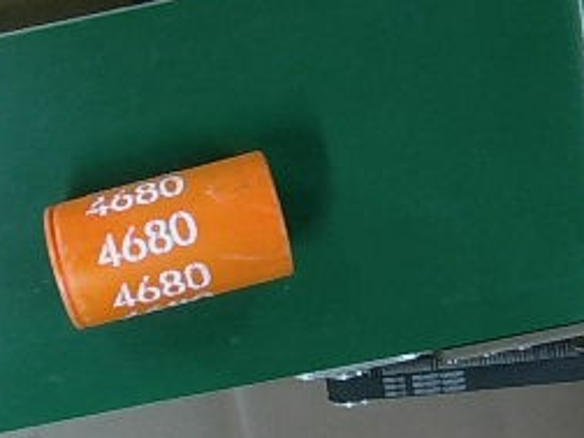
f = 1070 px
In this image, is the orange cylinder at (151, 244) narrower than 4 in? yes
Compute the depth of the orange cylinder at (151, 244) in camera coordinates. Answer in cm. Roughly 36.0 cm.
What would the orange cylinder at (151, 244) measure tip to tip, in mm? Approximately 80 mm.
